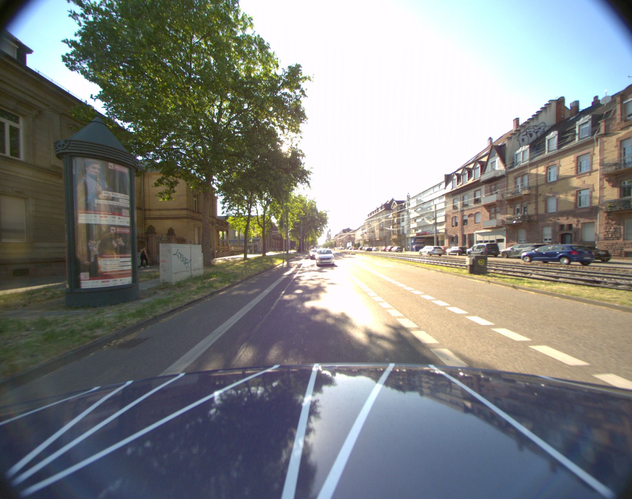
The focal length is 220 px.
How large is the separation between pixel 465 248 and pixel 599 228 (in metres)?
13.7

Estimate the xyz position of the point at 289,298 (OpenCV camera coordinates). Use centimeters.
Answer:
(-92, 170, 770)

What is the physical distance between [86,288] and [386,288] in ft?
30.3

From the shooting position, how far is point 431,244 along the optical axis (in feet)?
195

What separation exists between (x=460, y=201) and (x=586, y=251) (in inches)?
1165

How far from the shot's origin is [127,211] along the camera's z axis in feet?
21.8

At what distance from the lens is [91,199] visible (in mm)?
5840

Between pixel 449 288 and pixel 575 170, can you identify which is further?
pixel 575 170

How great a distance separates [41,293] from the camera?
7413 mm

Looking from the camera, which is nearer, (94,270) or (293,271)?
(94,270)

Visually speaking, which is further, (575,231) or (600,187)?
(575,231)

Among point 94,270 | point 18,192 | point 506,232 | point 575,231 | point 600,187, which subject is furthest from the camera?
point 506,232

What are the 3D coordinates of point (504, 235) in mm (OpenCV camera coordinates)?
(26571, -1899, 31500)

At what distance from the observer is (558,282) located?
8887 mm

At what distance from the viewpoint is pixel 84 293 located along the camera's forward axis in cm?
580

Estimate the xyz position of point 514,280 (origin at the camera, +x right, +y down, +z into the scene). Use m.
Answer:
(8.06, 1.29, 9.04)

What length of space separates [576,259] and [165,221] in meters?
34.5

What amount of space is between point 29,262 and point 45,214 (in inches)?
99.0

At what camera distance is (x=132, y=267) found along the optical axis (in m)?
6.63

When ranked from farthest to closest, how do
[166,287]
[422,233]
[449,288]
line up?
[422,233] > [166,287] > [449,288]

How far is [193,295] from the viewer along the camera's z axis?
7795 millimetres

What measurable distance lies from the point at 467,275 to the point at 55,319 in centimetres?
1429

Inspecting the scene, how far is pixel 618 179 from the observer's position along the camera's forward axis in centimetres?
1942
